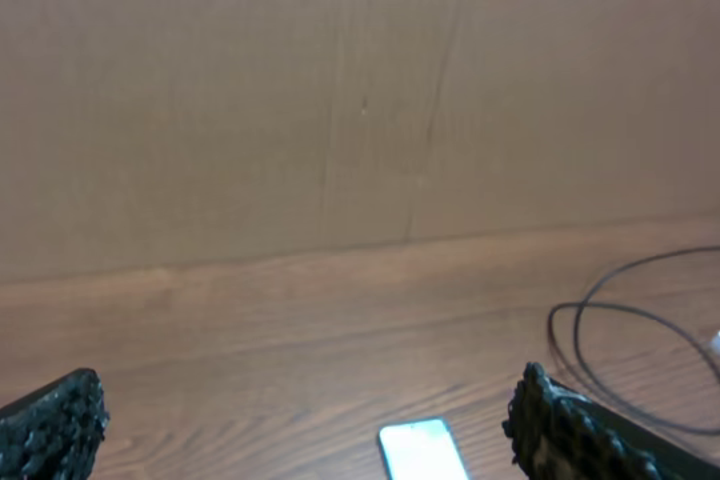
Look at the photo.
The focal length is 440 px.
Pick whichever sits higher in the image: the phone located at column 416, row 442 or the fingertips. In the image, the fingertips appear higher than the phone located at column 416, row 442.
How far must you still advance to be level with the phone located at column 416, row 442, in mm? That'd be 238 mm.
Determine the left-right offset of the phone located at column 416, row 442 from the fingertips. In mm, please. For the phone located at column 416, row 442: 104 mm right.
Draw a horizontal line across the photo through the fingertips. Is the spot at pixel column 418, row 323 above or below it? The spot at pixel column 418, row 323 appears above the fingertips in the photo.
